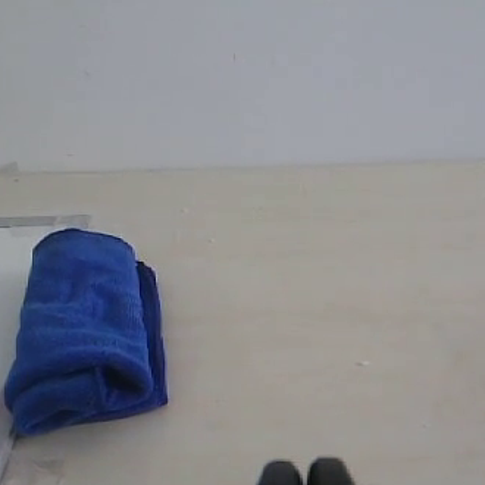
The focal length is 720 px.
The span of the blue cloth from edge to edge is 9 cm.
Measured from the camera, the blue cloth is 38 cm away.
